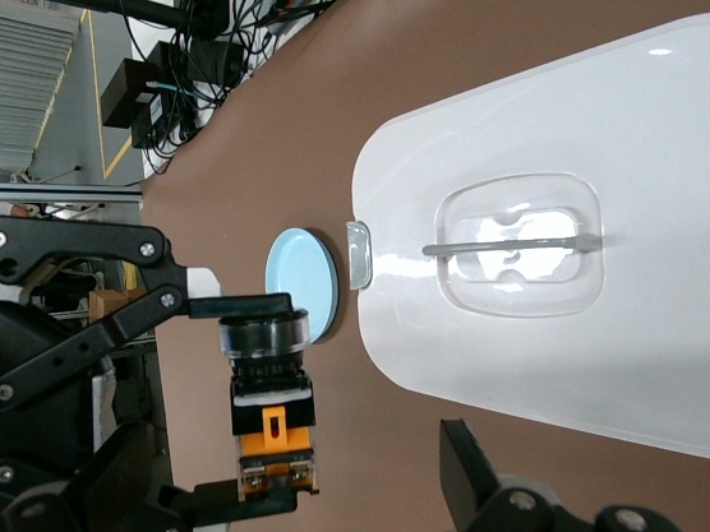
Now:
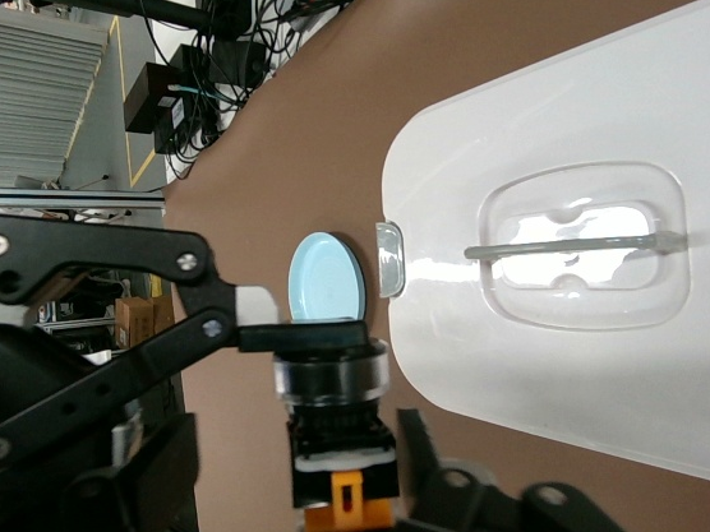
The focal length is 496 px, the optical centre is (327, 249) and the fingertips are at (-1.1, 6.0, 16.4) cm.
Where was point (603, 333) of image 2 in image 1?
[537, 320]
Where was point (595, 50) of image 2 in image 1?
[534, 78]
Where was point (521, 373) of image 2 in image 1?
[470, 355]
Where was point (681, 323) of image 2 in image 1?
[596, 310]
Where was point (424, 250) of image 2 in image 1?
[389, 247]
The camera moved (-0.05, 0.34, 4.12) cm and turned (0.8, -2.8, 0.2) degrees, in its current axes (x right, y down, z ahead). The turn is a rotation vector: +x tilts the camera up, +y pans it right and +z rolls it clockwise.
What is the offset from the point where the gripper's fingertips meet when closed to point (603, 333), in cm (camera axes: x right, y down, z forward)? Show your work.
Same point in image 1: (537, 320)
Lens distortion: small
Without the rotation = (537, 320) rotated by (-0.8, 2.8, -0.2) degrees = (567, 328)
Disparity in x = 567 - 603 = -36 px
Pixels from centre = 567 - 327 = 240 px
Depth = (focal length * move right - pixels from centre * move ahead) / disparity = (496 * (-0.05) - 240 * 4.12) / (-36) = (-24.8 - 988.8) / (-36) = -1013.6 / (-36) = 28.2 cm
Right of the camera ≈ 15.9 cm
Down from the camera ≈ 4.8 cm
Offset = (right, down, depth) - fingertips = (15.9, 4.8, 28.2) - (-1.1, 6.0, 16.4) = (17.0, -1.2, 11.8) cm
Between the fingers? no
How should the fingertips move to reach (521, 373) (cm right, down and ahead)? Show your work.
Same point in image 1: (470, 355)
Lens distortion: small
Without the rotation = (470, 355) rotated by (-0.8, 2.8, -0.2) degrees = (498, 363)
Disparity in x = 498 - 521 = -23 px
Pixels from centre = 498 - 327 = 171 px
Depth = (focal length * move right - pixels from centre * move ahead) / disparity = (496 * (-0.05) - 171 * 4.12) / (-23) = (-24.8 - 704.52) / (-23) = -729.32 / (-23) = 31.7 cm
Right of the camera = (x - centre x) * depth / focal length = (521 - 327) * 31.7 / 496 = 12.4 cm
Down from the camera = (y - centre y) * depth / focal length = (373 - 249) * 31.7 / 496 = 7.9 cm
Offset = (right, down, depth) - fingertips = (12.4, 7.9, 31.7) - (-1.1, 6.0, 16.4) = (13.5, 1.9, 15.3) cm
Between the fingers? no
